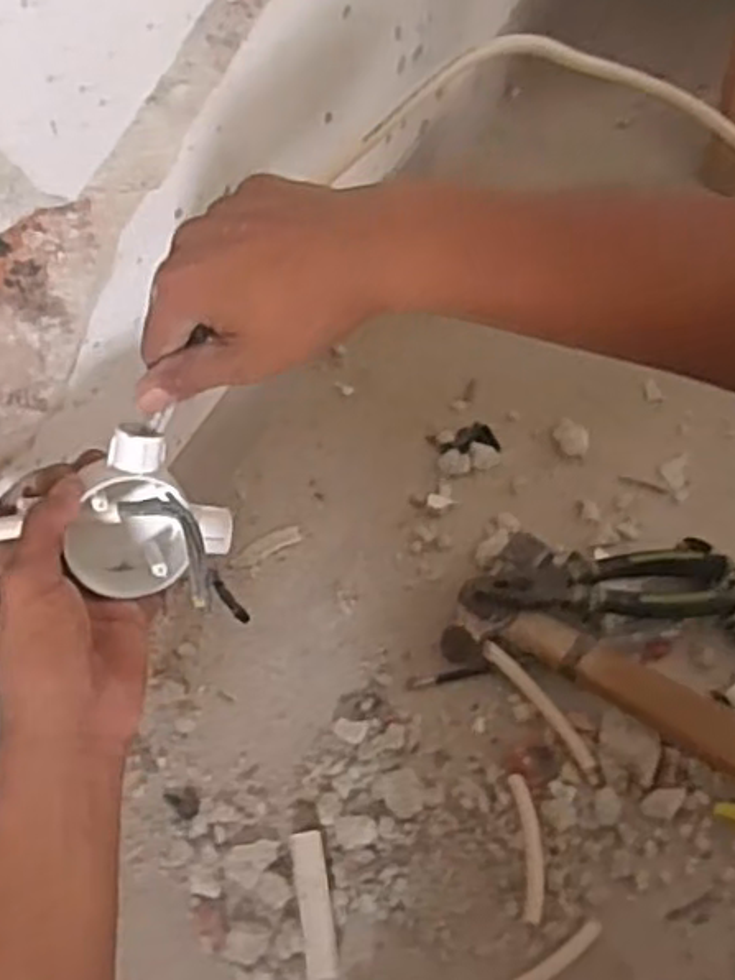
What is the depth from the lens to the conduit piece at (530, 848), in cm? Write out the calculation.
Opposite edges: (521, 775), (537, 925)
Actual size across the line of sight: about 9.9 cm
Size in pixels = sqrt((537 - 521)^2 + (925 - 775)^2) = 151 px
Focal length: about 980 px
Distance = focal length * actual size / size in pixels = 980 * 9.9 / 151 = 64.3 cm
